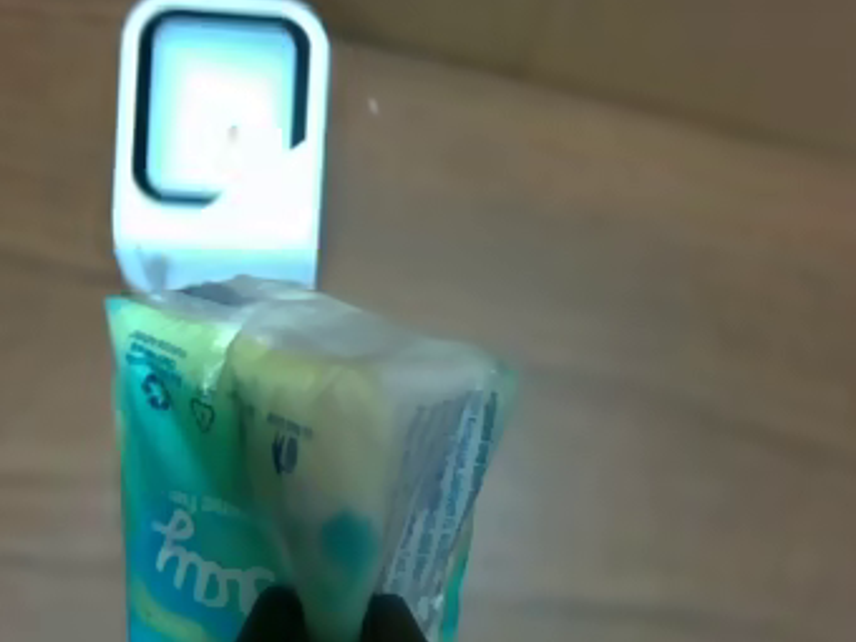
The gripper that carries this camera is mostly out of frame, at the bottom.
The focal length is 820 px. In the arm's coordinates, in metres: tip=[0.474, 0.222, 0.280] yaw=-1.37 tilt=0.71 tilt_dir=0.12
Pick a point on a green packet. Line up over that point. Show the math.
Green packet: at (288, 492)
Spot straight below the gripper: (353, 635)
Offset right in the picture ≈ -0.008 m
Offset up in the picture ≈ 0.015 m
Picture right, in the arm's axes = (cos(yaw), sin(yaw)) = (cos(-1.37), sin(-1.37)) = (0.199, -0.980)
Picture up, in the arm's axes = (-sin(yaw), cos(yaw)) = (0.980, 0.199)
Move = offset right × picture right + offset up × picture up = -0.008 × (0.199, -0.980) + 0.015 × (0.980, 0.199) = (0.013, 0.011) m
Target = tip + move = (0.474, 0.222) + (0.013, 0.011) = (0.487, 0.233) m
Distance to move = √(0.013² + 0.011²) = 0.017 m
Already lined up (within 0.02 m)? 0.017 < 0.02, so yes
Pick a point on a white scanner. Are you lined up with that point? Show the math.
White scanner: at (220, 139)
Spot straight below the gripper: (353, 635)
Offset right in the picture ≈ -0.046 m
Offset up in the picture ≈ 0.184 m
Picture right, in the arm's axes = (cos(yaw), sin(yaw)) = (cos(-1.37), sin(-1.37)) = (0.199, -0.980)
Picture up, in the arm's axes = (-sin(yaw), cos(yaw)) = (0.980, 0.199)
Move = offset right × picture right + offset up × picture up = -0.046 × (0.199, -0.980) + 0.184 × (0.980, 0.199) = (0.171, 0.082) m
Target = tip + move = (0.474, 0.222) + (0.171, 0.082) = (0.645, 0.304) m
Distance to move = √(0.171² + 0.082²) = 0.190 m
Lined up (within 0.02 m)? 0.190 ≥ 0.02, so no
